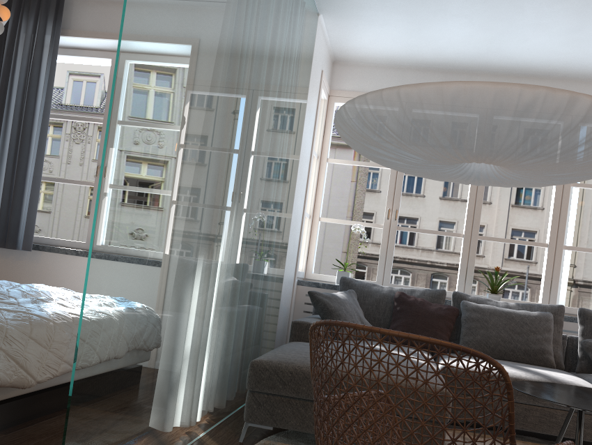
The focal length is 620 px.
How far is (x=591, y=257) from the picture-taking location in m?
50.6

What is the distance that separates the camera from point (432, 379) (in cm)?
295

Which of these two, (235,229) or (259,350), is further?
(259,350)

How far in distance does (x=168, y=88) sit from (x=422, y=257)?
2339 inches

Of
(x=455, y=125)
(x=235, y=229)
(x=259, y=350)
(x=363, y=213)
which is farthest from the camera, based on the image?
(x=363, y=213)

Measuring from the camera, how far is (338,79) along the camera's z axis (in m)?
5.61

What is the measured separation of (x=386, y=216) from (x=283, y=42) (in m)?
2.14

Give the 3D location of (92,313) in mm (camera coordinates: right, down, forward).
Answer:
(-586, 262, 1764)

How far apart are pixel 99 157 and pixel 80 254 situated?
0.85m

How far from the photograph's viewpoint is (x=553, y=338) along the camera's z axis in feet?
14.5

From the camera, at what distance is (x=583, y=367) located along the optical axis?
4.30 metres

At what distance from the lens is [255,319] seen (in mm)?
3780

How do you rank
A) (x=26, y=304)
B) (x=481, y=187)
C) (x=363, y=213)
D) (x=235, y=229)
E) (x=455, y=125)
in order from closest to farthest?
(x=455, y=125), (x=26, y=304), (x=235, y=229), (x=481, y=187), (x=363, y=213)

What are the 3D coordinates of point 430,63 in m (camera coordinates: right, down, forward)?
(1.15, -1.35, 5.37)

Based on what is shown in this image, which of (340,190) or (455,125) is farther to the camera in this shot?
(340,190)

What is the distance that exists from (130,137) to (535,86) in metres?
1.47

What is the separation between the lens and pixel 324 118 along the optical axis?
218 inches

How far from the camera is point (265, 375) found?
2904 mm

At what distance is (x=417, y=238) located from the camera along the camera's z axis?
6053cm

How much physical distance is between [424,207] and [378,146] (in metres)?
59.1

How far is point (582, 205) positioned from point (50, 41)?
5344 centimetres

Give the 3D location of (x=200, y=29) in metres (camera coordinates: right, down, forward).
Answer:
(-0.36, -0.72, 2.37)

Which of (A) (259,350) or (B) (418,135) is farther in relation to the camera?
(A) (259,350)
